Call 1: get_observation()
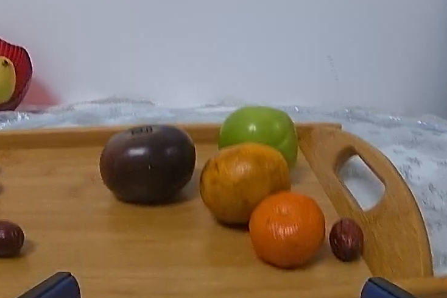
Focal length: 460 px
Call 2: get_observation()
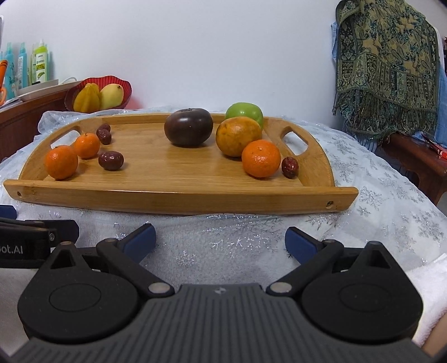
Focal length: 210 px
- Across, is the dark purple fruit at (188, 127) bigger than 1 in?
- yes
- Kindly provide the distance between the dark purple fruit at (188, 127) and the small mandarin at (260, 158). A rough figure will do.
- 4 in
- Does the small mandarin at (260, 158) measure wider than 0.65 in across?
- yes
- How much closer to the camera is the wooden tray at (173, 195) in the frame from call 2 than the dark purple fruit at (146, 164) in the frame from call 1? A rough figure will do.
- 5 in
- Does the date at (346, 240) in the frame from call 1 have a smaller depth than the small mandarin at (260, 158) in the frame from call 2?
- no
